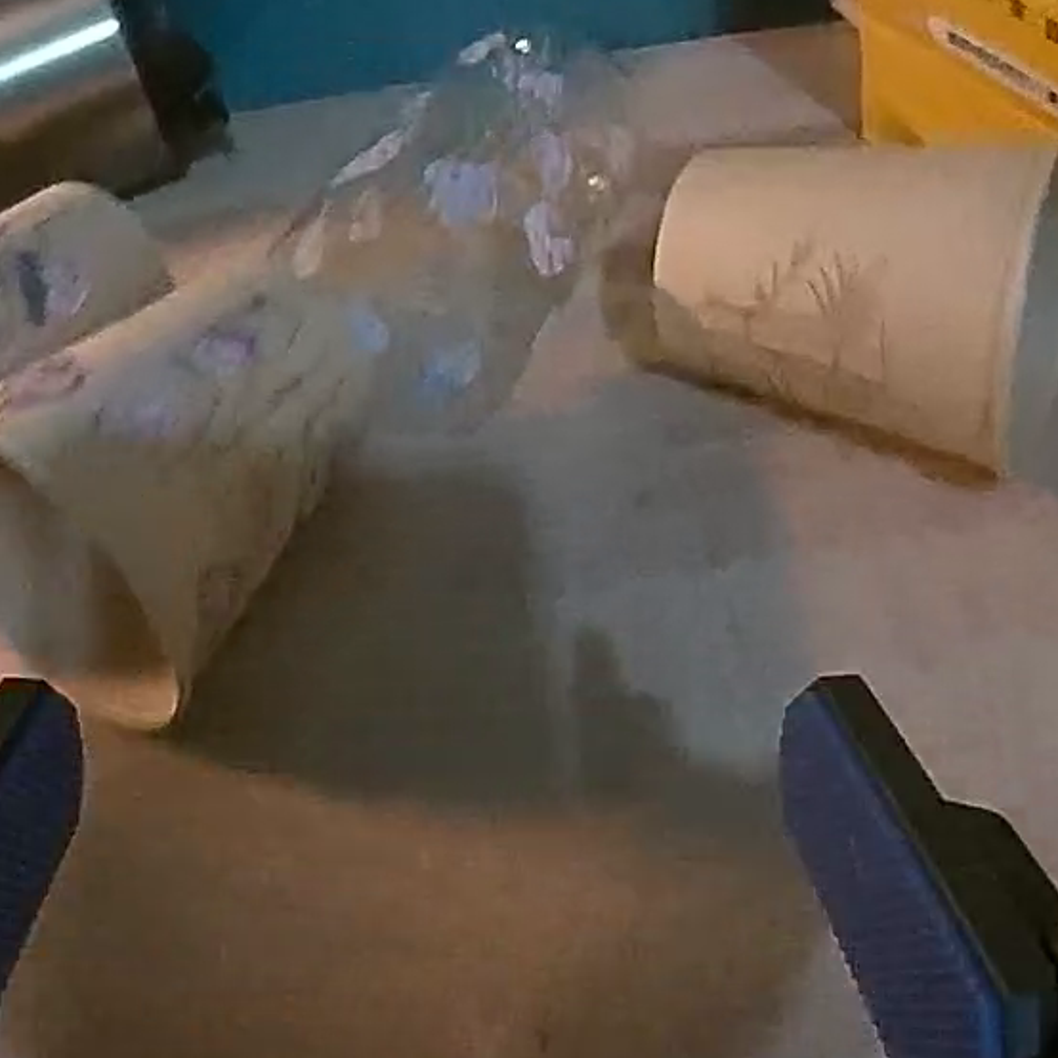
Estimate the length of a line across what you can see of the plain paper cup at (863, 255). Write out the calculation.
True size ≈ 5.8 cm
Edge pixels: (849, 420), (873, 146)
Size in pixels = sqrt((873 - 849)^2 + (420 - 146)^2) = 275 px
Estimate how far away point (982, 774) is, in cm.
19.0
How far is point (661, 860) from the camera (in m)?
0.191
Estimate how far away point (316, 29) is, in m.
0.418
